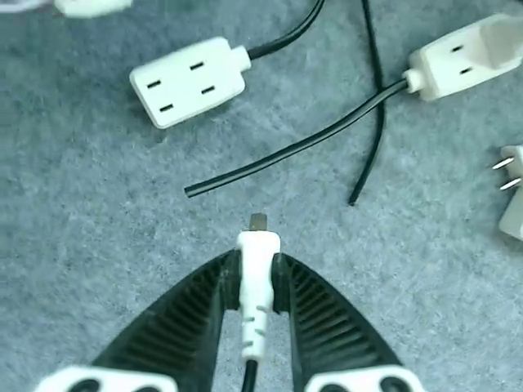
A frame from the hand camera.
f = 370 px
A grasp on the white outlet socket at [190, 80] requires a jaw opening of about 0.030 meters.
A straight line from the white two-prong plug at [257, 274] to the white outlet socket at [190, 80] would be 0.097 meters long.
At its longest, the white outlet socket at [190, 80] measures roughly 0.053 meters.
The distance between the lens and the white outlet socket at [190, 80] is 0.168 meters.
